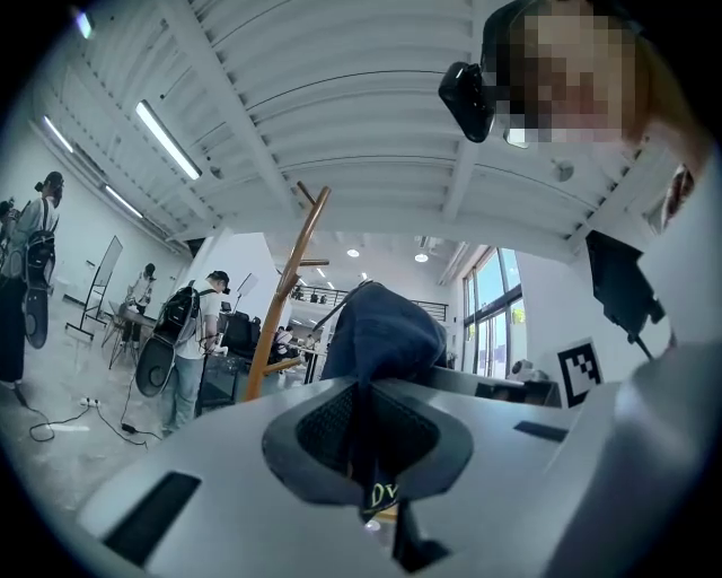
which farther the surface at 417,180 or the surface at 304,215: surface at 304,215
which farther the surface at 210,216 or the surface at 316,134: surface at 210,216
which farther the surface at 451,288 or the surface at 511,338: surface at 451,288
the surface at 431,263 depth value (feet): 22
the surface at 304,215 ↔ the surface at 431,263 distance (feet): 19
Distance (the surface at 511,338, the surface at 210,216) (feet): 23
